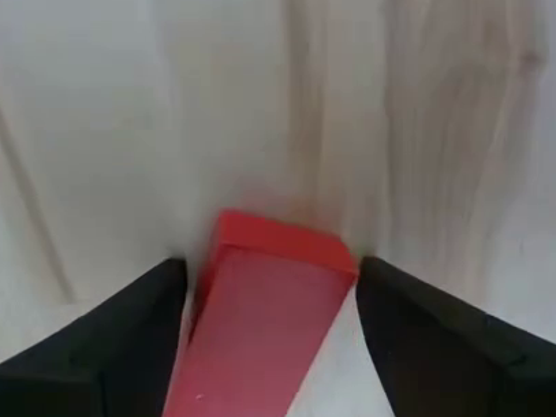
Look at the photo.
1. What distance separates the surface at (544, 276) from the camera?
10.1 centimeters from the camera.
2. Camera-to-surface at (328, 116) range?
Roughly 7.7 centimeters.
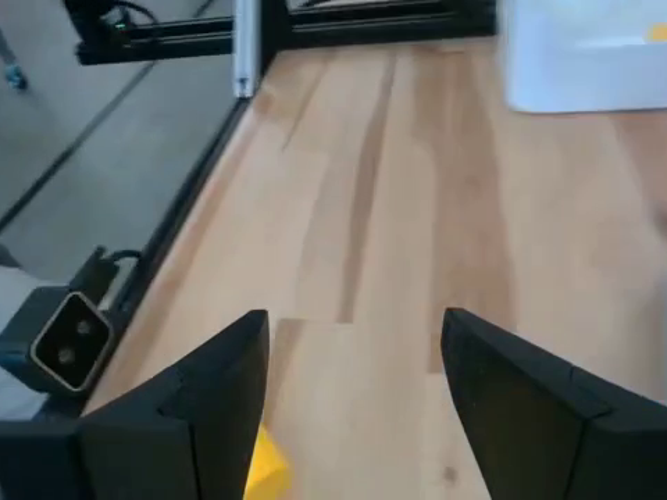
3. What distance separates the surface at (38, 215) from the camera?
163.0 centimeters from the camera.
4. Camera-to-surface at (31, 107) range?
Roughly 227.0 centimeters.
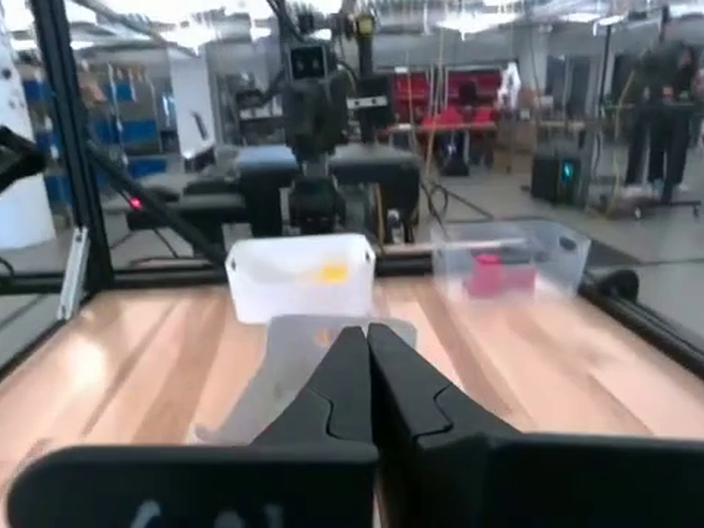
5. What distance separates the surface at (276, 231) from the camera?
117.3 centimeters from the camera.
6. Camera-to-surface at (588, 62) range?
Roughly 439.0 centimeters.
